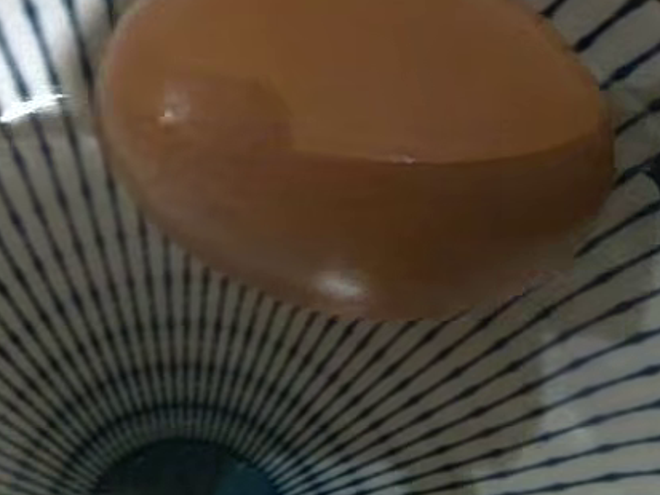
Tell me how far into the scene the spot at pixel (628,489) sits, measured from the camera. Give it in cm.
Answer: about 14.5 centimetres
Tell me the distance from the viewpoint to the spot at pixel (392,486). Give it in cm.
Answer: about 15.2 centimetres
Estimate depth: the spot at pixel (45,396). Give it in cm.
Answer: about 14.7 centimetres
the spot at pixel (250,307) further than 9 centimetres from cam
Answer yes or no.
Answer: yes
